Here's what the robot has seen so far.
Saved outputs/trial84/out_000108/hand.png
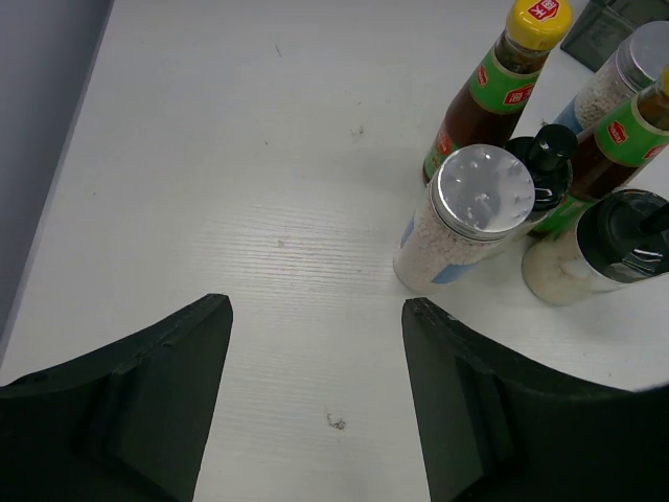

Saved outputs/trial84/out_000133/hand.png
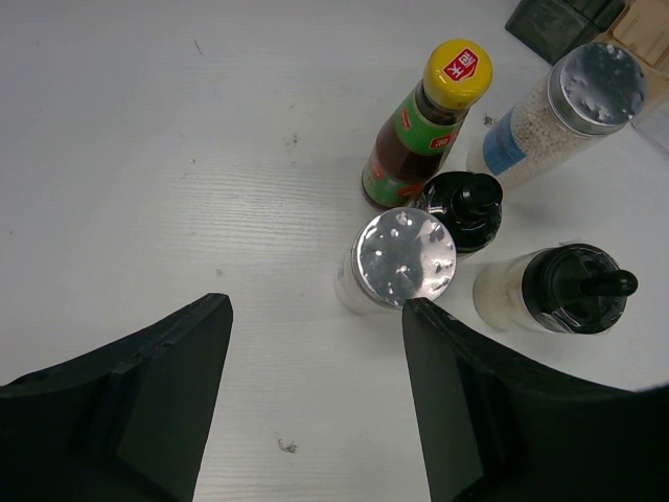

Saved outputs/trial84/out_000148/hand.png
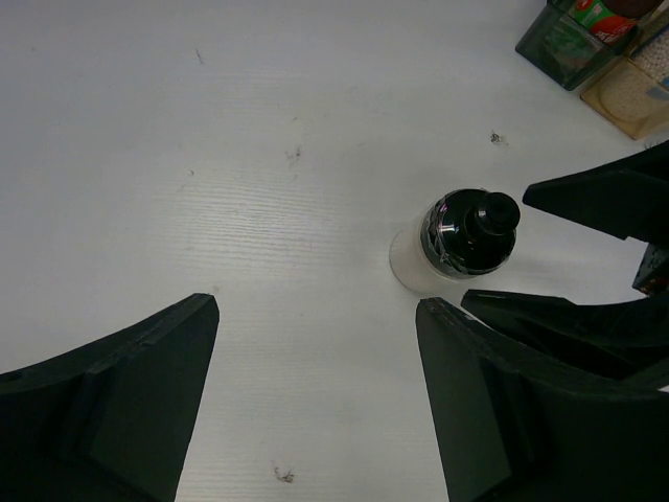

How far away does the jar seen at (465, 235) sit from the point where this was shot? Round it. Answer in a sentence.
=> Seen from the camera, the jar seen at (465, 235) lies at a depth of 24 cm.
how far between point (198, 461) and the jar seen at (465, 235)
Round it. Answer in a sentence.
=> Taking depth into account, point (198, 461) and the jar seen at (465, 235) are 26 cm apart.
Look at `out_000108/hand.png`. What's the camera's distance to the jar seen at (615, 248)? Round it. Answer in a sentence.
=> The jar seen at (615, 248) is at a depth of 26 cm.
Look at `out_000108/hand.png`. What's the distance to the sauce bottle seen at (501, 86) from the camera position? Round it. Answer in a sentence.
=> The sauce bottle seen at (501, 86) lies at roughly 26 cm from the camera.
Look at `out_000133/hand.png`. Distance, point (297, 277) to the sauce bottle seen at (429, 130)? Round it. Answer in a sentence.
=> Measured point to point, point (297, 277) and the sauce bottle seen at (429, 130) are 18 cm apart.
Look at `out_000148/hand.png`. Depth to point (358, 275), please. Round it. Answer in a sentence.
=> Measured from the camera, point (358, 275) is 36 cm away.
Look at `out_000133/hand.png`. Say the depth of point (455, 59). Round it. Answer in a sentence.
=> The depth of point (455, 59) is 20 cm.
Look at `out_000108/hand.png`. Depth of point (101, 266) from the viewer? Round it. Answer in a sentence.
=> Point (101, 266) is at a depth of 37 cm.
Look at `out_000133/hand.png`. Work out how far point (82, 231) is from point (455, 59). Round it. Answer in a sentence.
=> The Euclidean distance from point (82, 231) to point (455, 59) measures 33 cm.
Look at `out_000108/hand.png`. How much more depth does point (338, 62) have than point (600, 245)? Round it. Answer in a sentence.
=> Compared with point (600, 245), point (338, 62) is farther from the lens by 17 cm.
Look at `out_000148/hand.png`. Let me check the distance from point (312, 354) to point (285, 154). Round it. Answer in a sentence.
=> The real-world distance between point (312, 354) and point (285, 154) is approximately 18 cm.
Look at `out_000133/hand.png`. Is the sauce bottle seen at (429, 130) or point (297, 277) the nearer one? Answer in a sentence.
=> Of point (297, 277) and the sauce bottle seen at (429, 130), the one nearer the lens is the sauce bottle seen at (429, 130).
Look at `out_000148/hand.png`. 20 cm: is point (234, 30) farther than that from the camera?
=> yes
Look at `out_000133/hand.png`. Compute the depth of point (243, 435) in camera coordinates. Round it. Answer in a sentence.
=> The distance from the camera to point (243, 435) comes out to 34 cm.
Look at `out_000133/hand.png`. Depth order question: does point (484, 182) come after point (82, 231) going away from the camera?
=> no
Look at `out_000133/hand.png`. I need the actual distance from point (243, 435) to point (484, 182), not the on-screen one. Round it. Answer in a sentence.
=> Point (243, 435) and point (484, 182) are 28 cm apart.
